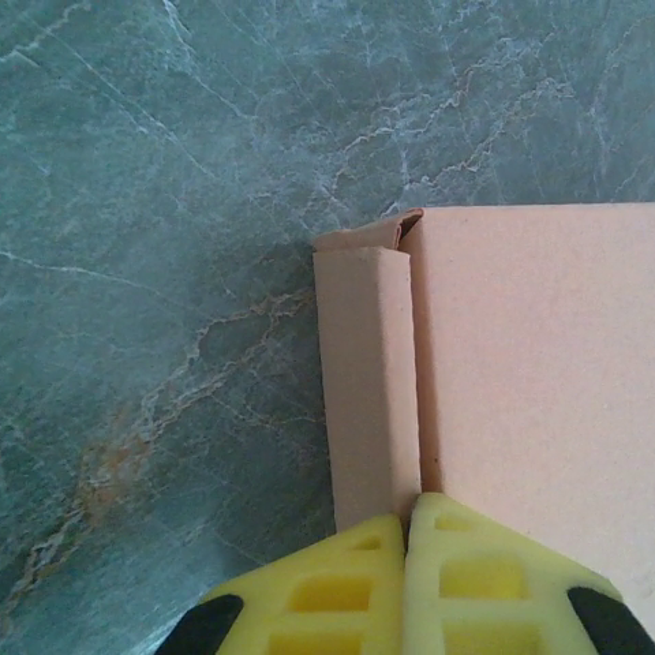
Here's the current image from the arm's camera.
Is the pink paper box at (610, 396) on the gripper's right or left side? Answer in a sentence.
The side of the gripper that the pink paper box at (610, 396) is on is the right.
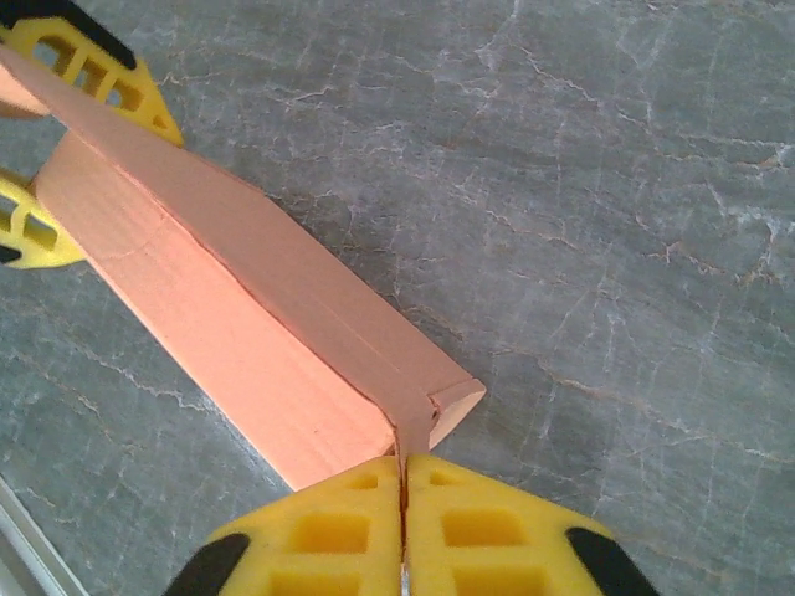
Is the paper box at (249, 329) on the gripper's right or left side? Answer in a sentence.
The side of the gripper that the paper box at (249, 329) is on is the left.
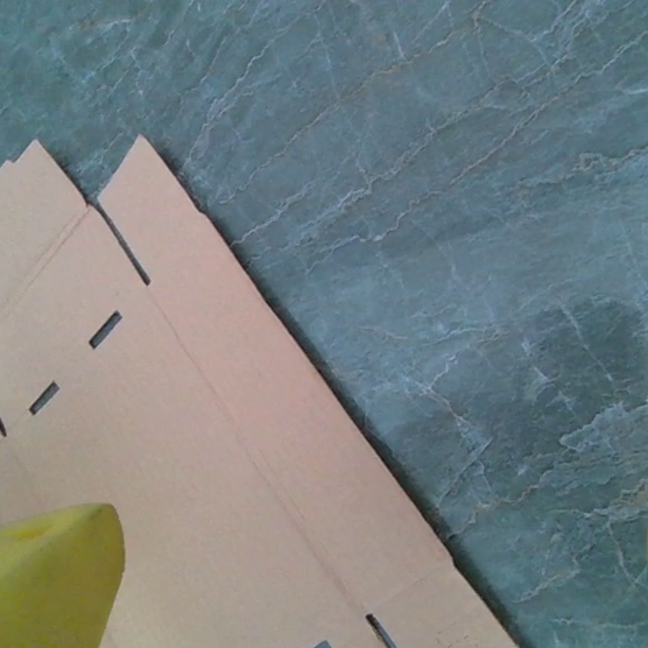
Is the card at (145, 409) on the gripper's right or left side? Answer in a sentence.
The side of the gripper that the card at (145, 409) is on is the left.
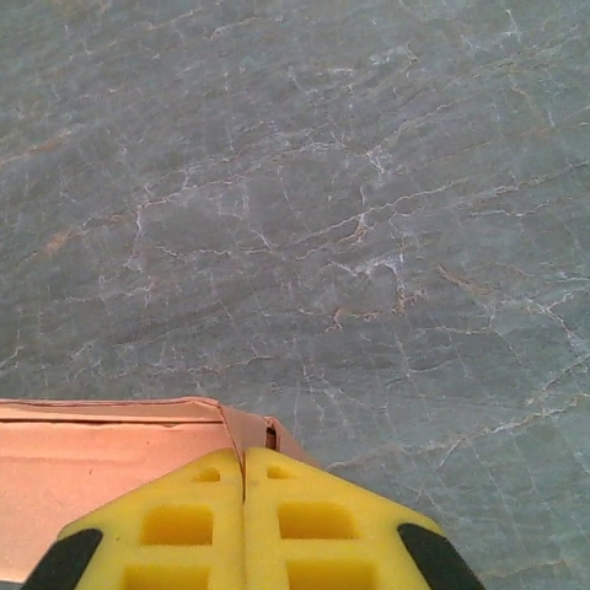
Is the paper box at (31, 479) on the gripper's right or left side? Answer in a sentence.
The side of the gripper that the paper box at (31, 479) is on is the left.
